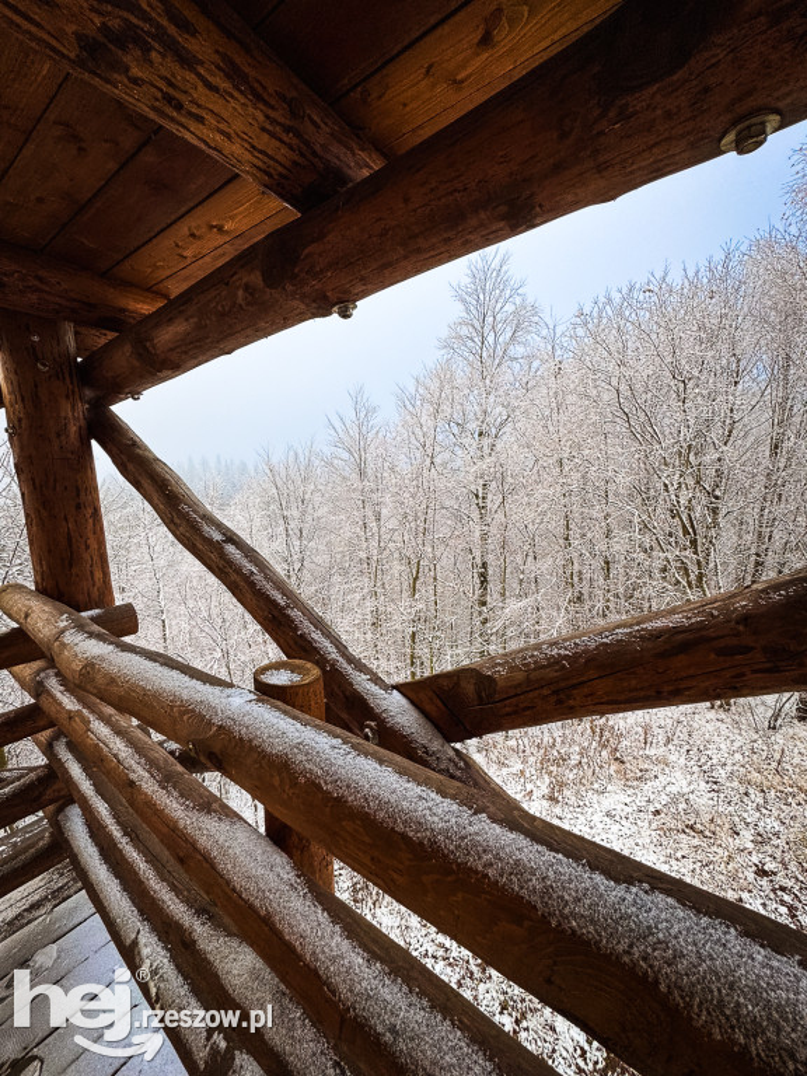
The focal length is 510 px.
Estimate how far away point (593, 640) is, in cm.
104.2
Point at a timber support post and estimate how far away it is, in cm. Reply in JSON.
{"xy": [311, 704], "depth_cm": 116.0}
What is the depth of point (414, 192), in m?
0.957
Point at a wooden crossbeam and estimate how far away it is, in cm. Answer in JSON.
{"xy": [287, 911], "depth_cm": 92.6}
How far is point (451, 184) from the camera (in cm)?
91.3
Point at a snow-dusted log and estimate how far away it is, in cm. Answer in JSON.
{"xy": [280, 608], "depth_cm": 146.2}
